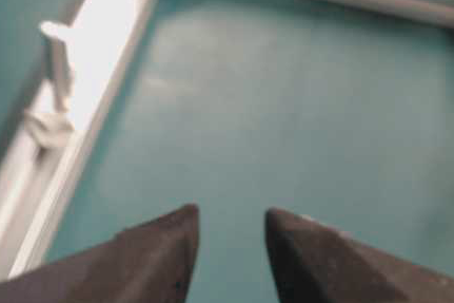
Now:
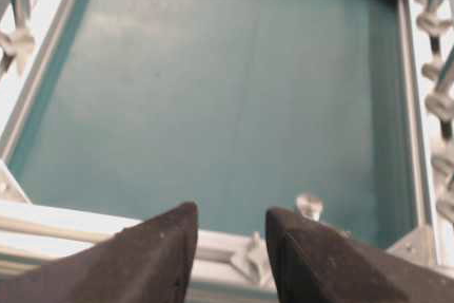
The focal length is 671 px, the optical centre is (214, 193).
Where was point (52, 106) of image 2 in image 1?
[91, 202]
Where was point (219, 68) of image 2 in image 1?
[292, 156]
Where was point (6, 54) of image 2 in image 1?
[41, 146]
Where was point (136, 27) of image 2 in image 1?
[197, 97]
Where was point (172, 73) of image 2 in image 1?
[235, 162]
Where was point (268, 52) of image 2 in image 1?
[351, 136]
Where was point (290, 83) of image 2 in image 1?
[376, 182]
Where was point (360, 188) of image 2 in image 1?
out of view
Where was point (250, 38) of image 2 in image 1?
[331, 116]
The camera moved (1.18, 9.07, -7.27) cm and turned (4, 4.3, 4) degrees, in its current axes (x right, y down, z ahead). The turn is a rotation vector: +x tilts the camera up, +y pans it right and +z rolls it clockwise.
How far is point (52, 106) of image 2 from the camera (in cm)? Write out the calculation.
In image 1: (91, 202)
Lens distortion: small
With the camera's turn undone = (91, 202) rotated by (-4, -4.3, -4) degrees = (40, 260)
Disparity in y = 260 − 106 = 154 px
Pixels from centre = 260 − 193 = 67 px
Depth = (focal length × move down − pixels from centre × move ahead) / disparity = (671 × 9.07 − 67 × (-7.27)) / 154 = (6085.97 − (-487.09)) / 154 = 6573.06 / 154 = 42.7 cm
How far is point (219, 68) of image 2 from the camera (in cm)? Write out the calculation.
In image 1: (292, 156)
Lens distortion: small
With the camera's turn undone = (292, 156) rotated by (-4, -4.3, -4) degrees = (240, 199)
Disparity in y = 199 − 68 = 131 px
Pixels from centre = 199 − 193 = 6 px
Depth = (focal length × move down − pixels from centre × move ahead) / disparity = (671 × 9.07 − 6 × (-7.27)) / 131 = (6085.97 − (-43.62)) / 131 = 6129.59 / 131 = 46.8 cm
